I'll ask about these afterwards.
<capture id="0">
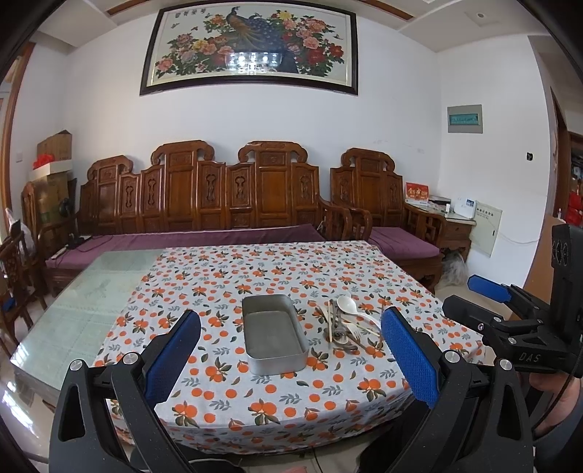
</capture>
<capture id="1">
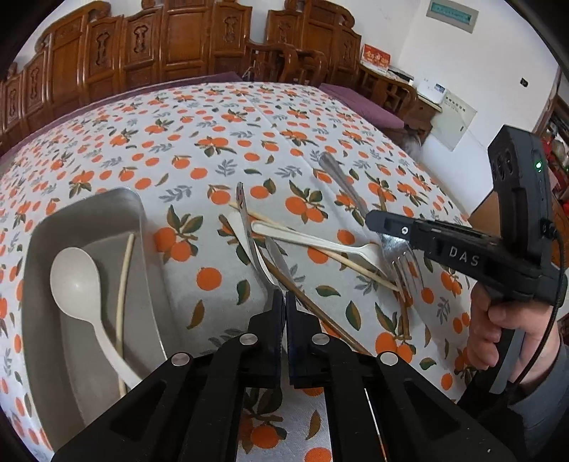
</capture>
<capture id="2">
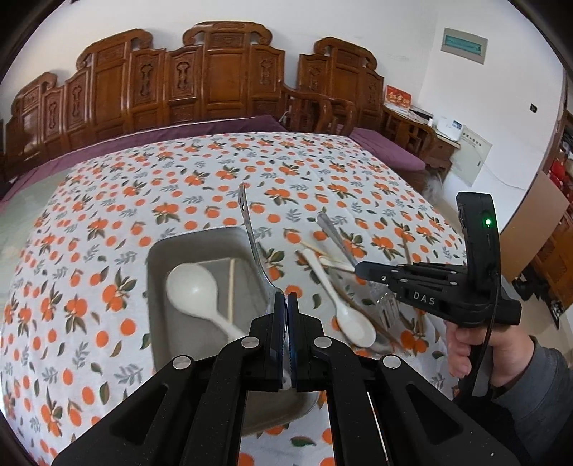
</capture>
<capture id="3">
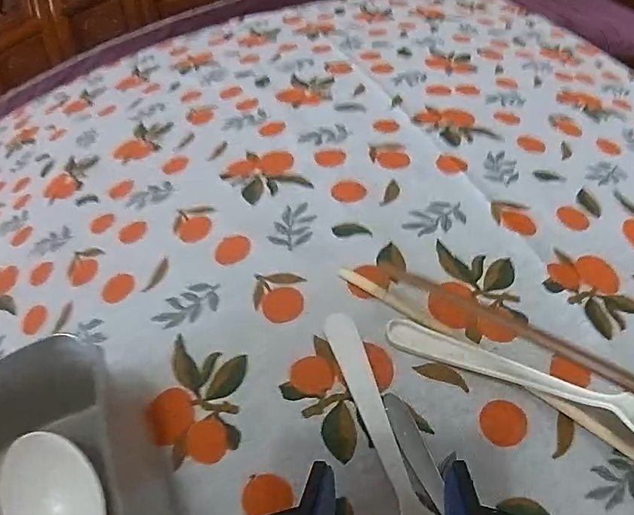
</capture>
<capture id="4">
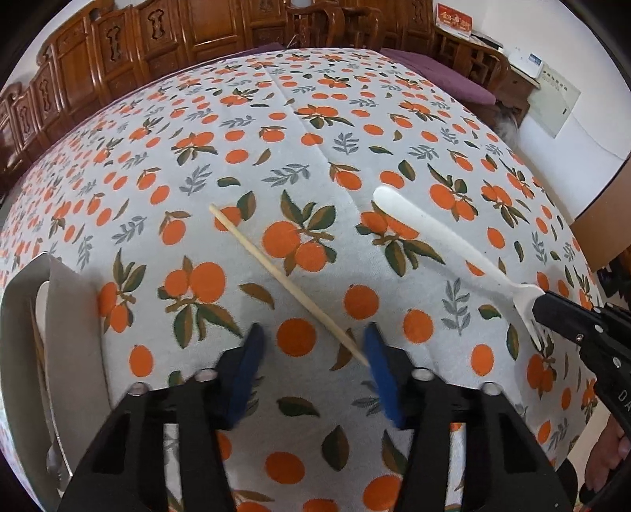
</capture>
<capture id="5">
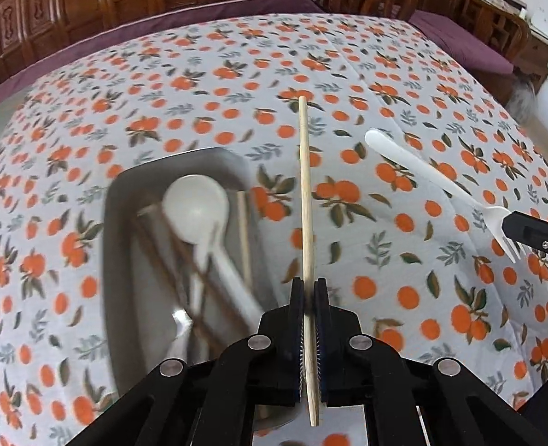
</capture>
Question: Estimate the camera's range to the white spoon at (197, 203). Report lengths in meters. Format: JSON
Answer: {"estimate_m": 0.24}

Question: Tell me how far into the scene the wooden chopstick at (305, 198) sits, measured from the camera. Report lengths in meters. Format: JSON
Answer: {"estimate_m": 0.15}

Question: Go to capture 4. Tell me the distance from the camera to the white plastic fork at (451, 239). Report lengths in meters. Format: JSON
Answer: {"estimate_m": 0.11}

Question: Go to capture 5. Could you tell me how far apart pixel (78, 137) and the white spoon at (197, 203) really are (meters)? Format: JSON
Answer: {"estimate_m": 0.26}

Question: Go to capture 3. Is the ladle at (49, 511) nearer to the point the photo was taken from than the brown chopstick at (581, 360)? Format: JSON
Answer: {"estimate": true}

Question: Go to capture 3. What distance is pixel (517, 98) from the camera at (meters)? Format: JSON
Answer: {"estimate_m": 0.35}

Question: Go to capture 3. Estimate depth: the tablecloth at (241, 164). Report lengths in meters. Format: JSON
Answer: {"estimate_m": 0.31}

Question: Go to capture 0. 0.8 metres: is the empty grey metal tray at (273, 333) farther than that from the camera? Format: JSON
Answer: {"estimate": false}

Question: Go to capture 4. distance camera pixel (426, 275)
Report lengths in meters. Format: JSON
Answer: {"estimate_m": 0.15}

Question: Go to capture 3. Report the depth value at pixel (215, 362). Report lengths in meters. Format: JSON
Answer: {"estimate_m": 0.21}

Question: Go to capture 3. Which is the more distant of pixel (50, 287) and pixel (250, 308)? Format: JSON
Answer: {"estimate": "pixel (50, 287)"}

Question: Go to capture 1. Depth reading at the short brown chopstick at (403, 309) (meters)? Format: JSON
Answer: {"estimate_m": 0.19}

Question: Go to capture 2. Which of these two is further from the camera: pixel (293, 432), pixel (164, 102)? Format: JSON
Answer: {"estimate": "pixel (164, 102)"}

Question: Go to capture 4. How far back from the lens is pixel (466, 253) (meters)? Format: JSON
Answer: {"estimate_m": 0.11}

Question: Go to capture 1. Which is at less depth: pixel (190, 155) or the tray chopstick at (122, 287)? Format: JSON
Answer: {"estimate": "tray chopstick at (122, 287)"}

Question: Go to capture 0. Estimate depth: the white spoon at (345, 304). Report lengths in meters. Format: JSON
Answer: {"estimate_m": 0.60}

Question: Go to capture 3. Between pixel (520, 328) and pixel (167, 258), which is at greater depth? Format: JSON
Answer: {"estimate": "pixel (167, 258)"}

